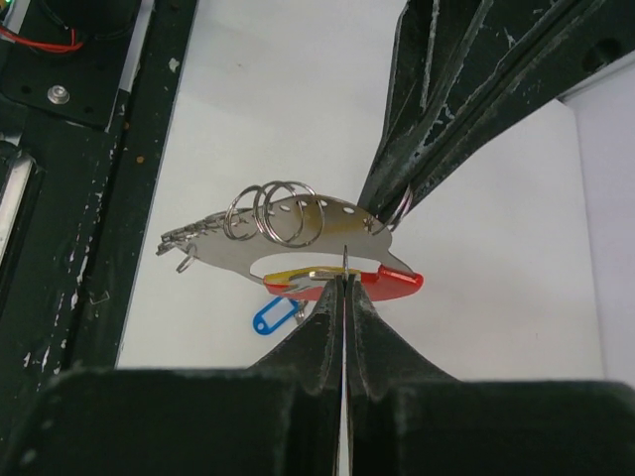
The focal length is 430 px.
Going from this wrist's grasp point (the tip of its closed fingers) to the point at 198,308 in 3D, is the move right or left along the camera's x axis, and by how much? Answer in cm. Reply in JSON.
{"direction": "left", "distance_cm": 10.8}

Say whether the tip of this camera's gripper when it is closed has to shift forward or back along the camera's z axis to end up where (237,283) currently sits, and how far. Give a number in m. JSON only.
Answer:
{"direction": "forward", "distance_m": 0.237}

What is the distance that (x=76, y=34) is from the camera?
35.2cm

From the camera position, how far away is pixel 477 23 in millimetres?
107

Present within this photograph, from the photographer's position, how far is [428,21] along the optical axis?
0.147m

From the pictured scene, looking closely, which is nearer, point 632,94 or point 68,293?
point 68,293

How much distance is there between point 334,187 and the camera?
0.461 meters

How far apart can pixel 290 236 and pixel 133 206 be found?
0.242 meters

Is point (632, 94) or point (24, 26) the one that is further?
point (632, 94)

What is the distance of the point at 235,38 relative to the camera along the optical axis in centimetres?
44.1

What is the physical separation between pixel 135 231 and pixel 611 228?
737 millimetres

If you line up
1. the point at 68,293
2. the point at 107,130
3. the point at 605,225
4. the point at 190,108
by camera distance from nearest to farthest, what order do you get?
the point at 68,293 → the point at 107,130 → the point at 190,108 → the point at 605,225

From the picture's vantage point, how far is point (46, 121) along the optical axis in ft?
1.094

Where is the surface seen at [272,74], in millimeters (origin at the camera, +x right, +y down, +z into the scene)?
(-47, -171, 453)

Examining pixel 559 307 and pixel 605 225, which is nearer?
pixel 559 307

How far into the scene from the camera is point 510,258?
23.32 inches

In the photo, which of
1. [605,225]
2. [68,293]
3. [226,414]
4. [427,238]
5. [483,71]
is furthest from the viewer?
[605,225]

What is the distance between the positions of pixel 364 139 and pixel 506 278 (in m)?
0.282

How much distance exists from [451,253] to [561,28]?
45.1cm

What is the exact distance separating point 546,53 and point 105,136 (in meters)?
0.338

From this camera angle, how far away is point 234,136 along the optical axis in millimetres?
416

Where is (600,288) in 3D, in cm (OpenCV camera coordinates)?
(48.4, 8.6, 69.2)

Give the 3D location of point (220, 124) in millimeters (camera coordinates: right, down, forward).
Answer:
(-91, -107, 412)

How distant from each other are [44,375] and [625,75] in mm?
938

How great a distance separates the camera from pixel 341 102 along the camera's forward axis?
1.619 ft

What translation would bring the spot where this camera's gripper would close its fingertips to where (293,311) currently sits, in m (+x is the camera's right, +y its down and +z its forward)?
(-0.031, 0.052, 0.252)

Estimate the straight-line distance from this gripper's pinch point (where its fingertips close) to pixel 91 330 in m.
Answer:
0.253
